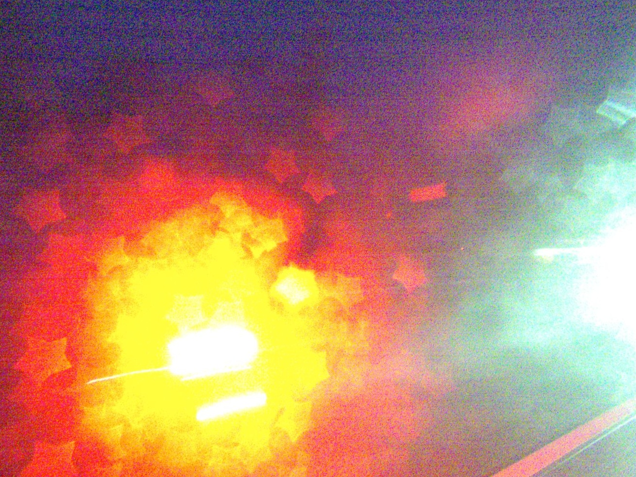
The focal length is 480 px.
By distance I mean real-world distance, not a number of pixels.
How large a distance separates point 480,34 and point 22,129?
23270 mm

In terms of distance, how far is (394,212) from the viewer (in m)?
2.19

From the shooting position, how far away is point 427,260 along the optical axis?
28.3 m

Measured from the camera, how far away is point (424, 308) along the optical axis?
9.29 m

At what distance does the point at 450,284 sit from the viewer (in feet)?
45.1

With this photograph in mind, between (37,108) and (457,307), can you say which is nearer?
(457,307)

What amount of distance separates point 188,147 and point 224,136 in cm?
2319

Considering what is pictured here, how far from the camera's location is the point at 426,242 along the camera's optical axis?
3189 cm

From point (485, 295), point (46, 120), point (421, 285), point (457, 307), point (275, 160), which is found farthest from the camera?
point (275, 160)

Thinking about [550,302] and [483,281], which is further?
[483,281]

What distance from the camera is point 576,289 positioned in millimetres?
12392

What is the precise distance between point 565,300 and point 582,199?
4252 centimetres

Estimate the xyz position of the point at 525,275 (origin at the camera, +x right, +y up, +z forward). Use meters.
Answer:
(7.09, -1.24, 16.07)

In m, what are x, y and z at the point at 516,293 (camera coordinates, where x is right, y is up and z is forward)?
(4.86, -1.30, 11.53)

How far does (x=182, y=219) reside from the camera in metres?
2.79

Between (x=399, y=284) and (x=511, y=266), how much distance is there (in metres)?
9.31

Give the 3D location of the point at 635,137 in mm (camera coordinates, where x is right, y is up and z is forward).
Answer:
(29945, 9182, 43684)

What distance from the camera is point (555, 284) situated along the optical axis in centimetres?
1345

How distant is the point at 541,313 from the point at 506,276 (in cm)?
783

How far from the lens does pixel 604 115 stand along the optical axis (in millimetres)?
46768

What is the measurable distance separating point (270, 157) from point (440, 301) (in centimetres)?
2302

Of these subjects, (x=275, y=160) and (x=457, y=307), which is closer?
(x=457, y=307)

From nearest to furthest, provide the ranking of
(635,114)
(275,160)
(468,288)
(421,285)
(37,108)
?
(468,288)
(421,285)
(37,108)
(275,160)
(635,114)
